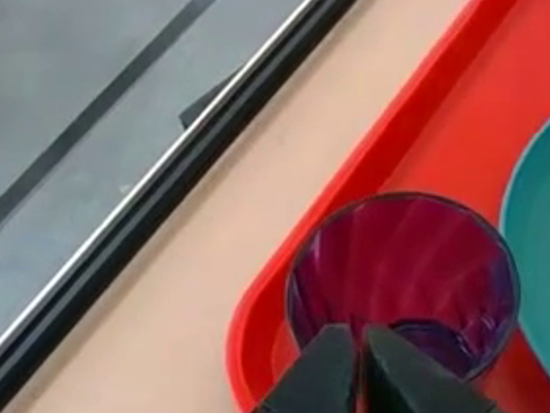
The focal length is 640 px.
Q1. Tell me which of the point at column 472, row 316 and the point at column 229, row 92 is more distant from the lens.
[A] the point at column 229, row 92
[B] the point at column 472, row 316
A1. [A]

Q2. What's the depth to the point at column 10, row 167?
[A] 180.8 cm
[B] 104.2 cm
[C] 543.5 cm
[D] 313.4 cm
A2. [A]

Q3. distance from the point at column 472, row 316 to the point at column 284, row 145?
[A] 48.1 cm
[B] 22.6 cm
[C] 102.7 cm
A3. [B]

Q4. Tell me how far into the scene the point at column 486, row 292 sits, measured from the camera.
[A] 44.0 cm
[B] 24.9 cm
[C] 77.7 cm
[D] 14.1 cm
A4. [B]

Q5. Estimate how far the point at column 229, row 92 lies from the point at column 8, row 194 in the physical scene.
[A] 144.7 cm
[B] 70.0 cm
[C] 33.9 cm
A5. [A]

